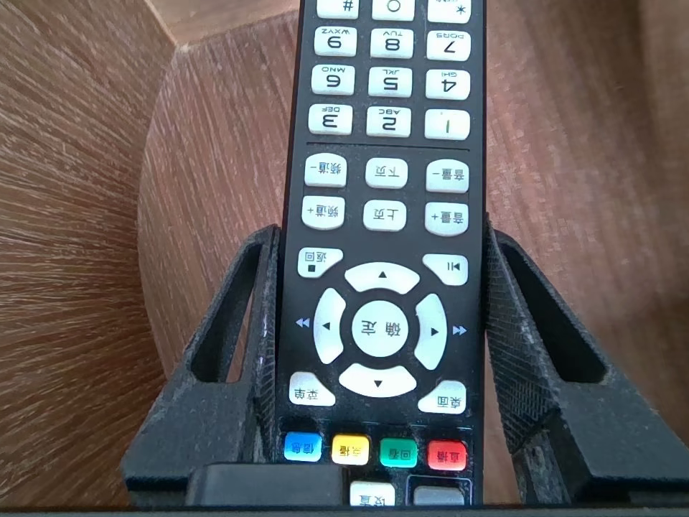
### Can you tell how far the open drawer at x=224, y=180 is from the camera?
20.0 cm

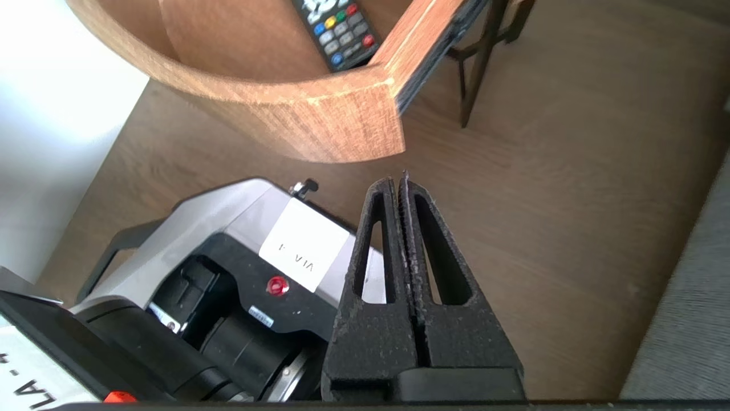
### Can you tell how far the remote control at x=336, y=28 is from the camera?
34.1 cm

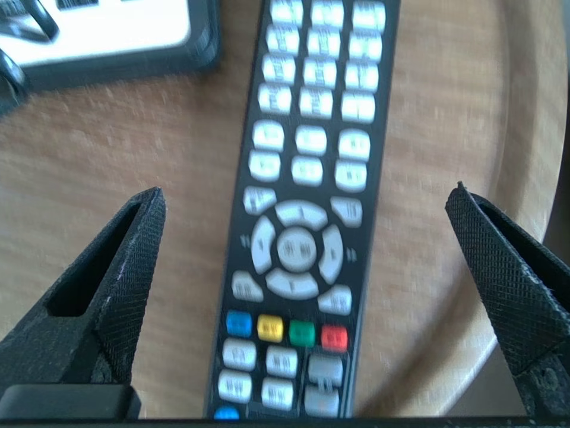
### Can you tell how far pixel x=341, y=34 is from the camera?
14.4 cm

